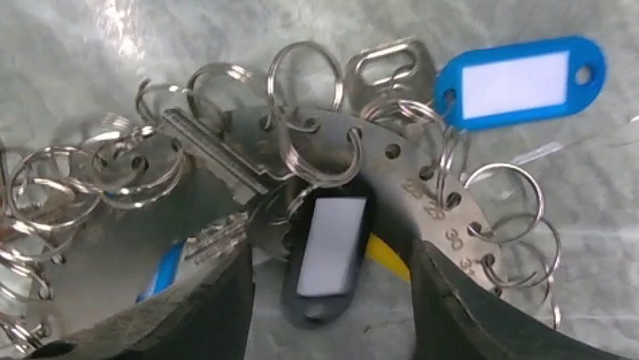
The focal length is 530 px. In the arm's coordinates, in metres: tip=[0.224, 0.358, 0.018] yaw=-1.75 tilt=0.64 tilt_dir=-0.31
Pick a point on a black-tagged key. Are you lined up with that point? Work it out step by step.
Black-tagged key: at (330, 229)
Where the gripper would land if lowered vertically: (329, 252)
Error right in the image ≈ 0.001 m
Error up in the image ≈ 0.008 m
Image right, in the arm's axes = (cos(yaw), sin(yaw)) = (cos(-1.75), sin(-1.75)) = (-0.178, -0.984)
Image up, in the arm's axes = (-sin(yaw), cos(yaw)) = (0.984, -0.178)
Move = error right × image right + error up × image up = 0.001 × (-0.178, -0.984) + 0.008 × (0.984, -0.178) = (0.008, -0.002) m
Goal = tip + move = (0.224, 0.358) + (0.008, -0.002) = (0.232, 0.356) m
Distance to move = √(0.008² + (-0.002)²) = 0.008 m
Lined up (within 0.02 m)? 0.008 < 0.02, so yes
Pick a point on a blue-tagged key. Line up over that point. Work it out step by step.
Blue-tagged key: at (548, 78)
Where the gripper would land if lowered vertically: (329, 252)
Error right in the image ≈ 0.060 m
Error up in the image ≈ 0.047 m
Image right, in the arm's axes = (cos(yaw), sin(yaw)) = (cos(-1.75), sin(-1.75)) = (-0.178, -0.984)
Image up, in the arm's axes = (-sin(yaw), cos(yaw)) = (0.984, -0.178)
Move = error right × image right + error up × image up = 0.060 × (-0.178, -0.984) + 0.047 × (0.984, -0.178) = (0.036, -0.067) m
Goal = tip + move = (0.224, 0.358) + (0.036, -0.067) = (0.260, 0.291) m
Distance to move = √(0.036² + (-0.067)²) = 0.076 m
Lined up before moving (within 0.02 m)? 0.076 ≥ 0.02, so no
